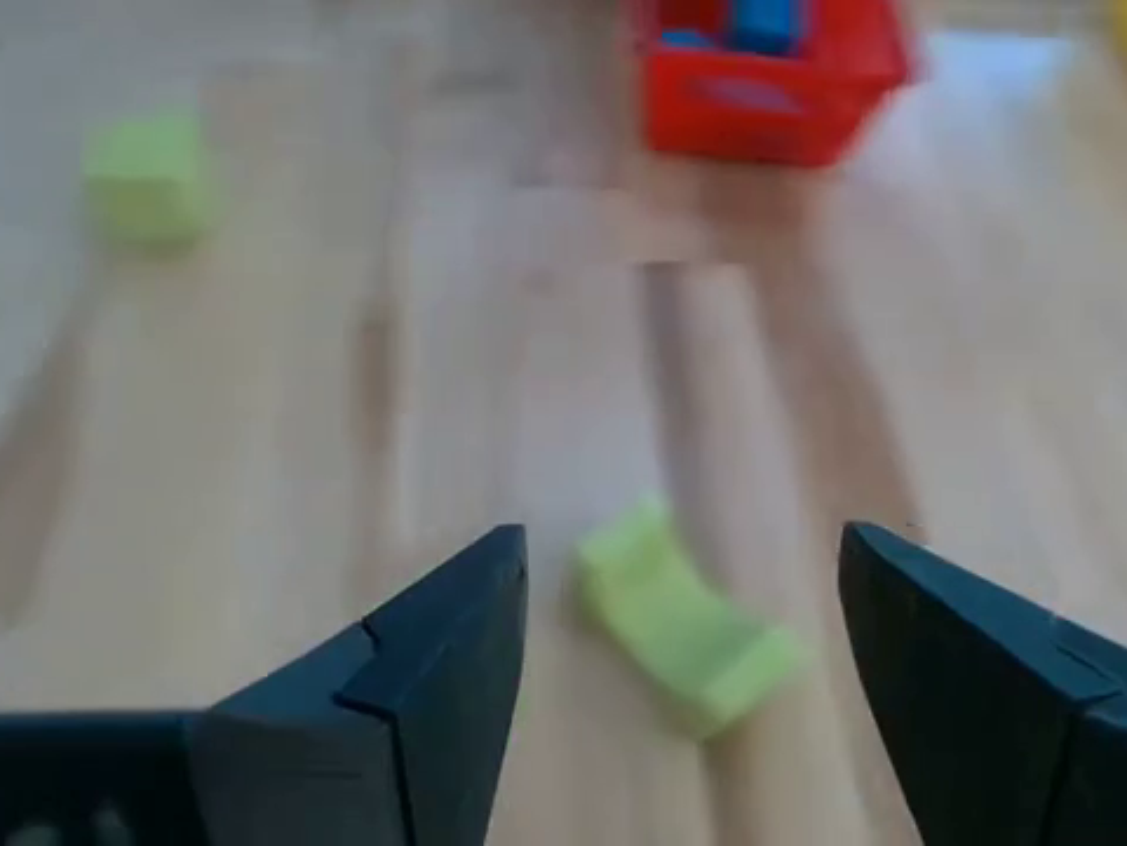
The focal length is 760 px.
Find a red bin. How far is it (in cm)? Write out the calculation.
Pixel: (750, 106)
Edges: (639, 83), (905, 83)
Apparent size = 905 - 639 = 266 px
Real size ≈ 10.4 cm
Distance from the camera = focal length * real size / apparent size = 760 * 10.4 / 266 = 29.7 cm
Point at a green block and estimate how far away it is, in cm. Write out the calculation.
Pixel: (707, 649)
Edges: (611, 528), (759, 704)
Apparent size = sqrt((759 - 611)^2 + (704 - 528)^2) = 230 px
Real size ≈ 6.0 cm
Distance from the camera = focal length * real size / apparent size = 760 * 6.0 / 230 = 19.8 cm
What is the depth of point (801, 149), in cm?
33.0
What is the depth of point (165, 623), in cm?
20.9
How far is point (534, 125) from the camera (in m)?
0.33
